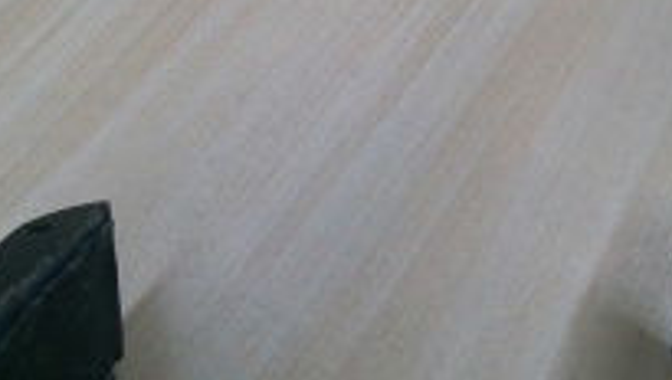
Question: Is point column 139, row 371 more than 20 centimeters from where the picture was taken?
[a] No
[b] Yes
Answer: a

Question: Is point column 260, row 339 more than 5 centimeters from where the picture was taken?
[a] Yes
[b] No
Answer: a

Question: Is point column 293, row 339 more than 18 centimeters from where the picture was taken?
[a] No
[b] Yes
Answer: a

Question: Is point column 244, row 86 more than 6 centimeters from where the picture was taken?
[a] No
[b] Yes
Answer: b

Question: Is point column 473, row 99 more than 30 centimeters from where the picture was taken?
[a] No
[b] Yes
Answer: a

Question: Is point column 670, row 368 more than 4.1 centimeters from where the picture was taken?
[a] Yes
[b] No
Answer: a

